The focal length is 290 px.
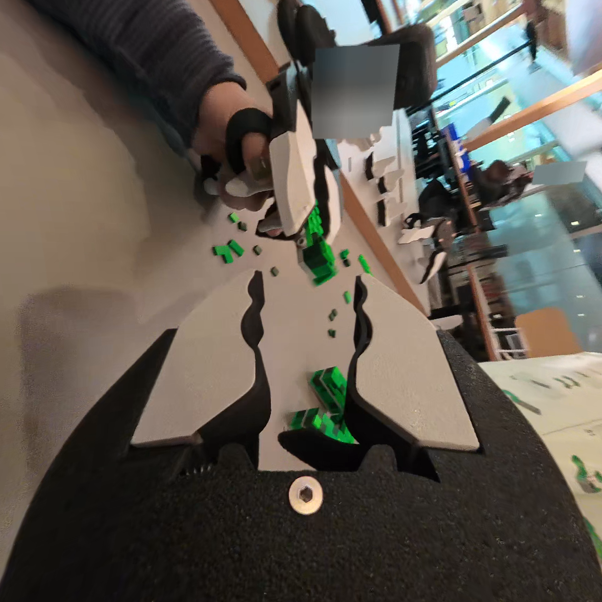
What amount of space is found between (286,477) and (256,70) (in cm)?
47.7

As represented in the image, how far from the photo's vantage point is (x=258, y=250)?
0.29 meters

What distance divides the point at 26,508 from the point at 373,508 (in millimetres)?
165

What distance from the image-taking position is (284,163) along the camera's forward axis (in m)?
0.15

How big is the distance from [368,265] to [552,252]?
16.465 ft

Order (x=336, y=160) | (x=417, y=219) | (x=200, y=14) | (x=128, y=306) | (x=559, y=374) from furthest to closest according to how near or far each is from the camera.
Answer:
(x=417, y=219) → (x=559, y=374) → (x=200, y=14) → (x=336, y=160) → (x=128, y=306)

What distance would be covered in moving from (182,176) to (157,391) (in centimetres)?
22.1

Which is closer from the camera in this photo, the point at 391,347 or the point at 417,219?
the point at 391,347

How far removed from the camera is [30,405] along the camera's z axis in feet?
0.46

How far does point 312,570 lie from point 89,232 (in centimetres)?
20.3

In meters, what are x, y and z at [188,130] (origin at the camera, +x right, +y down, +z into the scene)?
(-0.086, -0.132, 0.222)

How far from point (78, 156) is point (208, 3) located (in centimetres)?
30.2

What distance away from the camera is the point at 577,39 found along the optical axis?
139.11 inches

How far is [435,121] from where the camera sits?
365.9 cm

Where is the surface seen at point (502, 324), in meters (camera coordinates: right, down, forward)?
(1.394, 0.156, 1.950)

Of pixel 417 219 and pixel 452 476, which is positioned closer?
pixel 452 476

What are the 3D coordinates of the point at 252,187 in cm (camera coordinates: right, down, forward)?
(-3.0, -7.1, 17.8)

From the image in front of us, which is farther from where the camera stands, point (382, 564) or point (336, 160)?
point (336, 160)

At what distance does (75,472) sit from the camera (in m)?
0.06

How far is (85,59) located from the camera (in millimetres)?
199

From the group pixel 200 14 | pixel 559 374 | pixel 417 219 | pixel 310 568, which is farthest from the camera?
pixel 417 219

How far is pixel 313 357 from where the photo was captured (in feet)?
1.08

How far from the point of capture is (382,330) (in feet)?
0.30
